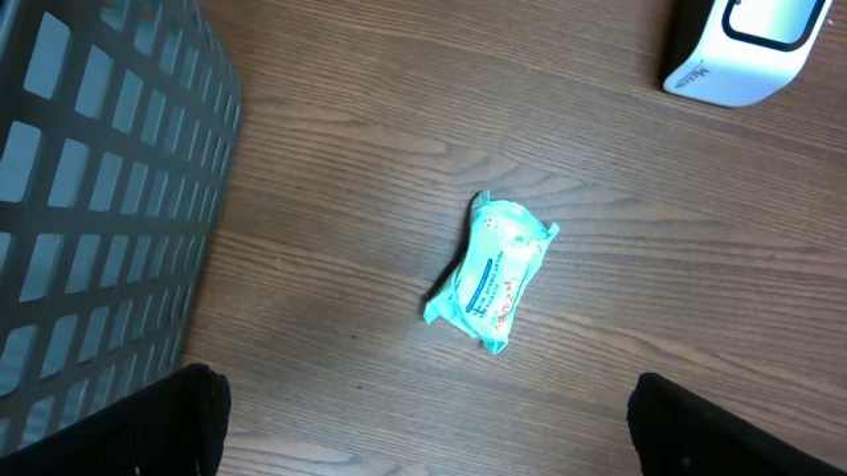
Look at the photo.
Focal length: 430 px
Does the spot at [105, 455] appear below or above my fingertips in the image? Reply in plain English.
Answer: The spot at [105, 455] appears below the fingertips in the image.
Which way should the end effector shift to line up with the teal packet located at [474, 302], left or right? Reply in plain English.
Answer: Aligning the TCP with the teal packet located at [474, 302] requires a shift to the right.
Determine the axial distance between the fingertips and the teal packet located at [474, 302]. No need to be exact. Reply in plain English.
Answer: Along where the gripper points, the separation between its tips and the teal packet located at [474, 302] is 0.22 meters.
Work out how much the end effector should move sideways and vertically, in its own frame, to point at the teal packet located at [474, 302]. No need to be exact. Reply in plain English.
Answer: Aligning the claw with the teal packet located at [474, 302] in the tool frame takes 0.04 meters to the right and 0.13 meters down.
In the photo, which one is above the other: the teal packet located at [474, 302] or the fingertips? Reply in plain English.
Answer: In the photo, the teal packet located at [474, 302] is above the fingertips.
